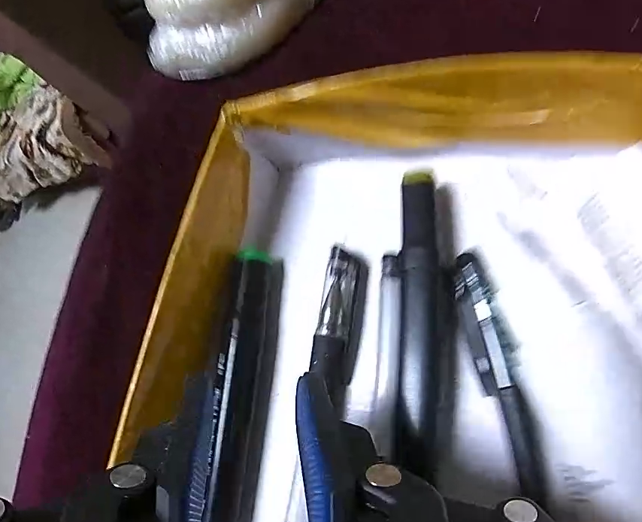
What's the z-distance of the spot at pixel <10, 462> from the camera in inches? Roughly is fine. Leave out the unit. 56
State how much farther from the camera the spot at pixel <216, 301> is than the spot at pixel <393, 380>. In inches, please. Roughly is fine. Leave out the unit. 2
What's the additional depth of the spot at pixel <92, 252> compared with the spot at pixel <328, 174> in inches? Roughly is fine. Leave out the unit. 3
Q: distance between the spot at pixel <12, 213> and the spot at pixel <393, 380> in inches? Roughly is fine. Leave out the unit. 103
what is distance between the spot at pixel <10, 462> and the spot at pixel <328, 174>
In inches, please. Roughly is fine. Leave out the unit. 76
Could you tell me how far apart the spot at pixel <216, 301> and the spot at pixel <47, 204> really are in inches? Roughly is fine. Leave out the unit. 84
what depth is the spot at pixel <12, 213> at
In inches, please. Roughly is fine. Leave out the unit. 83
